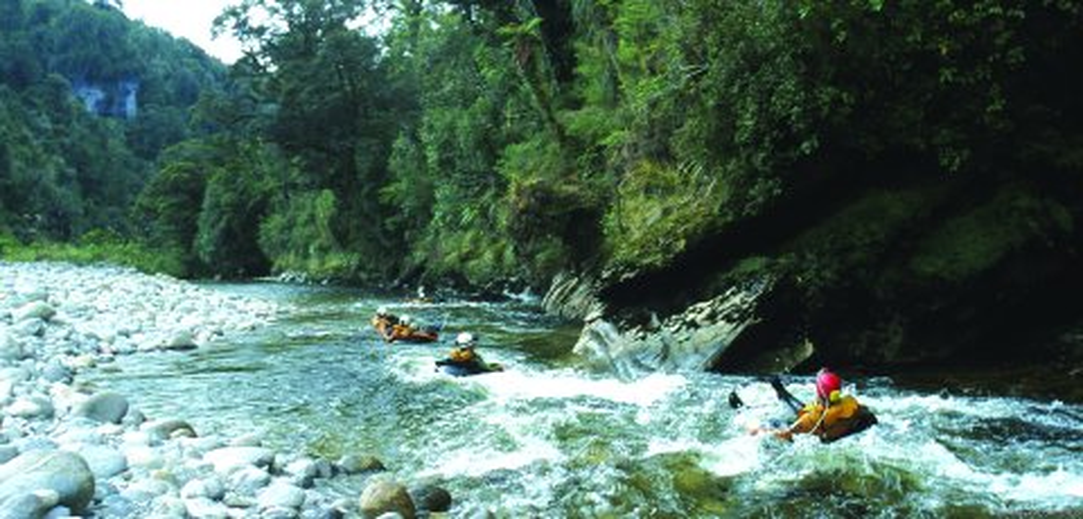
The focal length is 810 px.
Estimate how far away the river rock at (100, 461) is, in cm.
562.9
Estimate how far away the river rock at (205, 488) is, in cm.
538.7
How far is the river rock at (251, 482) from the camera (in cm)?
568.4
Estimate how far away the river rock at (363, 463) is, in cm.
651.0
